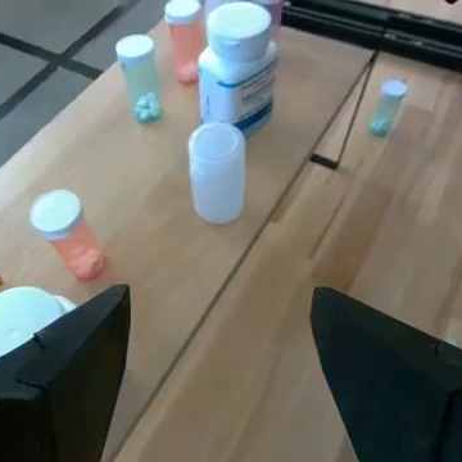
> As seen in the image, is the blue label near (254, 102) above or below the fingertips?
Above.
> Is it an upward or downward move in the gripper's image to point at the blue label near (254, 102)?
Up.
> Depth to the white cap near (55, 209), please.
Approx. 21.5 cm.
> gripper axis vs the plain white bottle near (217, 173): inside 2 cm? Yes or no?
Yes.
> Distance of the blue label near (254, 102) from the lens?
Approx. 28.9 cm.
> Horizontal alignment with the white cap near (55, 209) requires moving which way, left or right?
Left.
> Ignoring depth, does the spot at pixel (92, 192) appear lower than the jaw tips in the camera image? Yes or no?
No.
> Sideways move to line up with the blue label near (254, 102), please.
Right 3.3 cm.
